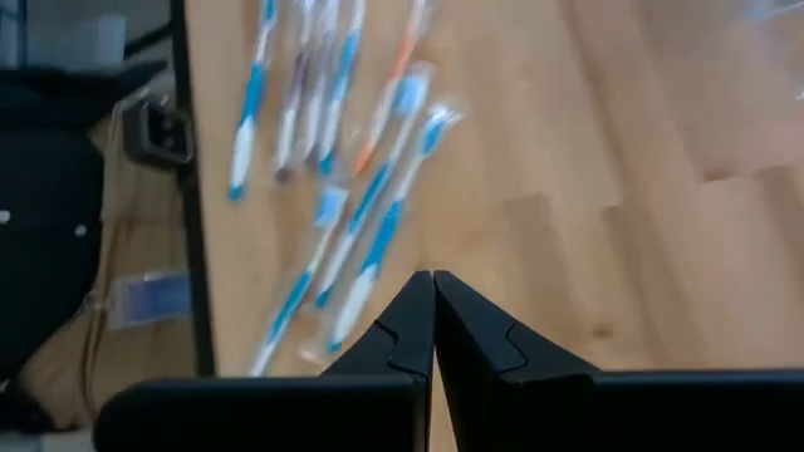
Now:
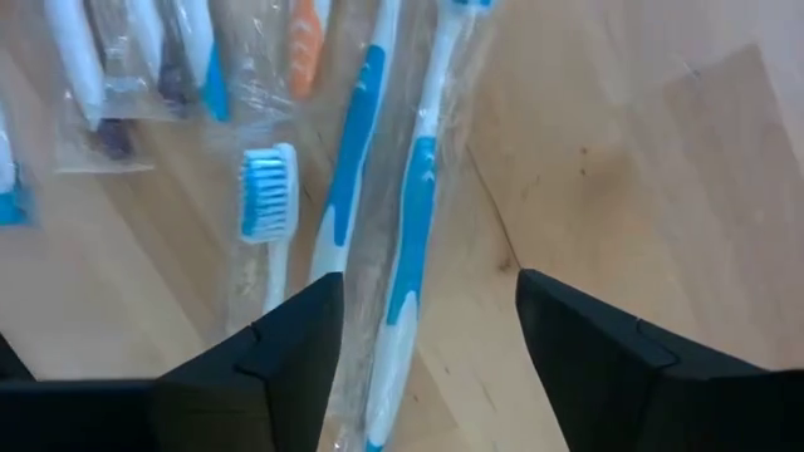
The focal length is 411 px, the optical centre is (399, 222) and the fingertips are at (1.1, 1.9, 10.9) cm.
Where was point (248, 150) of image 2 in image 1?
[329, 188]
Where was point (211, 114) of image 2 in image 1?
[321, 171]
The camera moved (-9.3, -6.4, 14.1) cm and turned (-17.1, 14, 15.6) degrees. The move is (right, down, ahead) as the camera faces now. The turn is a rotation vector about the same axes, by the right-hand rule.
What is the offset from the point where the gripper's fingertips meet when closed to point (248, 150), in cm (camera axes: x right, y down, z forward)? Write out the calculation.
Same point in image 1: (329, 188)
Lens distortion: small
Corrected for the turn = (329, 188) rotated by (17.1, -14, -15.6) degrees = (184, 89)
Parallax in x = 184 − 248 = -64 px
Pixels from centre = 184 − 399 = -215 px
Depth = (focal length × move right − pixels from centre × move ahead) / parallax = (411 × (-9.3) − (-215) × 14.1) / (-64) = (-3822.3 − (-3031.5)) / (-64) = -790.8 / (-64) = 12.4 cm
Right of the camera = (x − centre x) × depth / focal length = (248 − 399) × 12.4 / 411 = -4.6 cm
Down from the camera = (y − centre y) × depth / focal length = (150 − 222) × 12.4 / 411 = -2.2 cm
Offset = (right, down, depth) − fingertips = (-4.6, -2.2, 12.4) − (1.1, 1.9, 10.9) = (-5.7, -4.1, 1.5) cm
Between the fingers? no
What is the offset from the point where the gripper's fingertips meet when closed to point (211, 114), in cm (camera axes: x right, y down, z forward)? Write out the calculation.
Same point in image 1: (321, 171)
Lens distortion: small
Corrected for the turn = (321, 171) rotated by (17.1, -14, -15.6) degrees = (167, 71)
Parallax in x = 167 − 211 = -44 px
Pixels from centre = 167 − 399 = -232 px
Depth = (focal length × move right − pixels from centre × move ahead) / parallax = (411 × (-9.3) − (-232) × 14.1) / (-44) = (-3822.3 − (-3271.2)) / (-44) = -551.1 / (-44) = 12.5 cm
Right of the camera = (x − centre x) × depth / focal length = (211 − 399) × 12.5 / 411 = -5.7 cm
Down from the camera = (y − centre y) × depth / focal length = (114 − 222) × 12.5 / 411 = -3.3 cm
Offset = (right, down, depth) − fingertips = (-5.7, -3.3, 12.5) − (1.1, 1.9, 10.9) = (-6.8, -5.2, 1.6) cm
Between the fingers? no
